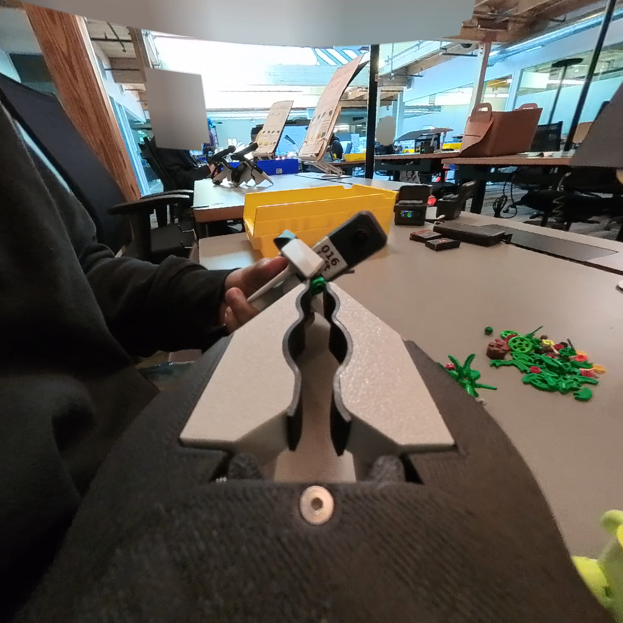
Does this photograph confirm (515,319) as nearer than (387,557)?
No

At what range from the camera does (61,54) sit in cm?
130.4

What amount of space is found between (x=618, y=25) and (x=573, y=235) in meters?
7.541

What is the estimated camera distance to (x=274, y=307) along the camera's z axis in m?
0.111

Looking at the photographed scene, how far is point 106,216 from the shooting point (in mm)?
1009

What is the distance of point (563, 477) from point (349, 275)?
1.145 feet

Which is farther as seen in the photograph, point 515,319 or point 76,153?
point 76,153

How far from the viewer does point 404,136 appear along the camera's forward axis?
2843 mm

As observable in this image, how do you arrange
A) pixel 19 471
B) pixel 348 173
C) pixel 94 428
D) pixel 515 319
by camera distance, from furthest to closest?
pixel 348 173 > pixel 515 319 > pixel 94 428 > pixel 19 471

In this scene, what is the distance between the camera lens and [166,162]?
83.82 inches

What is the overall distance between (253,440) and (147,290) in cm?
31.0

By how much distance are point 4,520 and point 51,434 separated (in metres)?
0.040

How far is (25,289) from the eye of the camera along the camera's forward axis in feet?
0.648

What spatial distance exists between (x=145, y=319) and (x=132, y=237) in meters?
1.192

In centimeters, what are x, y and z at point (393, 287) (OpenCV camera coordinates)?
(12.2, -3.7, 41.4)

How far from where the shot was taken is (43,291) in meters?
0.208

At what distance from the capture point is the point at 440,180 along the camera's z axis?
3261mm

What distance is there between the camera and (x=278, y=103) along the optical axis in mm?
2346

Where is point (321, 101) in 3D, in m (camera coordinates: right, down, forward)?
(0.056, -1.046, 1.392)

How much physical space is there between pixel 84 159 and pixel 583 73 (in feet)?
22.511

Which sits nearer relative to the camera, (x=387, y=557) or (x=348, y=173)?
(x=387, y=557)

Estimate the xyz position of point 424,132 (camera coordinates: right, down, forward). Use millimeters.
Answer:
(1076, -1704, 2639)

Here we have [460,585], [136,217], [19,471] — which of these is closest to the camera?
[460,585]
